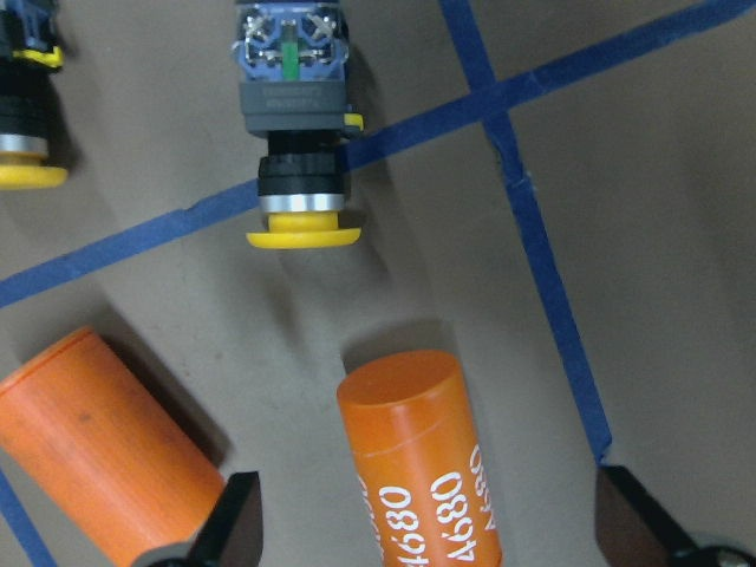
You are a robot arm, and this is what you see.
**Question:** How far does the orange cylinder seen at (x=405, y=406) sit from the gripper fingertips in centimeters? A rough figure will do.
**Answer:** That's about 3 centimetres.

